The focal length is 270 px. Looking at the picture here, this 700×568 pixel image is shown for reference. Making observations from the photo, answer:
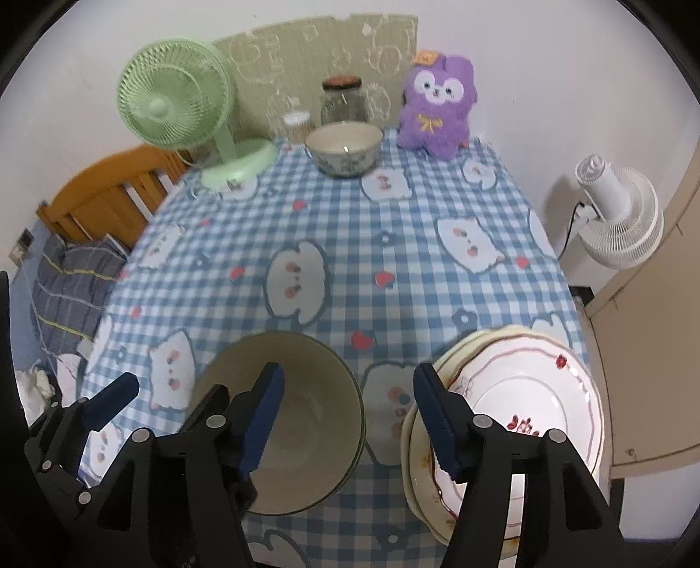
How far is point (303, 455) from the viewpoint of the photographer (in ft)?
0.533

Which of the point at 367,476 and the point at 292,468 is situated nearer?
the point at 292,468

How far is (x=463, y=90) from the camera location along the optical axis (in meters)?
0.335

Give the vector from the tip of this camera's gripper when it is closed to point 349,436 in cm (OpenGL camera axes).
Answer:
(0.0, -4.4, -1.6)

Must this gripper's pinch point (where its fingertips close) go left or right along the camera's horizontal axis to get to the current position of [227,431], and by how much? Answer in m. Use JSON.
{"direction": "left", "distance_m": 0.037}

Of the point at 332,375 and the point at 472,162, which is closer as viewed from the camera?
the point at 332,375

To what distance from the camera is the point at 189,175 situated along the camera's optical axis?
0.493 m

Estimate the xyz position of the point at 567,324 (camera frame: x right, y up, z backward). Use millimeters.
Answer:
(272, -31, -252)

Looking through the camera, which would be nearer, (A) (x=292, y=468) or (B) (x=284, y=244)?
(A) (x=292, y=468)

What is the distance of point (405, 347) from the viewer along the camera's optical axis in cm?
26.3

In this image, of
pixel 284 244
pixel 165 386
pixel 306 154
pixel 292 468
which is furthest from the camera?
pixel 306 154

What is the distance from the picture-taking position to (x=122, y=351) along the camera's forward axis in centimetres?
28.1

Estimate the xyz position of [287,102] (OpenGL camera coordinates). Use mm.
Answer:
(-130, 422, -453)

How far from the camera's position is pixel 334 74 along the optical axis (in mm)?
399

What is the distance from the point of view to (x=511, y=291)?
0.284 metres

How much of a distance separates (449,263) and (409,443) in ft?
0.707

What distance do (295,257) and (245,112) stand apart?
0.422 meters

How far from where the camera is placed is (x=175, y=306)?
0.311 metres

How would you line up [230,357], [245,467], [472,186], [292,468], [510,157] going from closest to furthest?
[245,467] < [292,468] < [230,357] < [472,186] < [510,157]

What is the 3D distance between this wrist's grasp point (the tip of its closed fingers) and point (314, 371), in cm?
5.4

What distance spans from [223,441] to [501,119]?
2.300 feet

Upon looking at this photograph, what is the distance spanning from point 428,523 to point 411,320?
0.650ft

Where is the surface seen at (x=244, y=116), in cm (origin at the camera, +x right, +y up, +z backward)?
(-23.3, 41.6, -47.2)

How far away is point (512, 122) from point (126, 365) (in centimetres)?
86.5

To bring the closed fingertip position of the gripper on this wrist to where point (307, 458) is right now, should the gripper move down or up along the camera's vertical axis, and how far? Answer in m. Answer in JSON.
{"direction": "down", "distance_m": 0.071}

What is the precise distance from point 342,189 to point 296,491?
397 mm

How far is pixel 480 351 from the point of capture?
200 mm
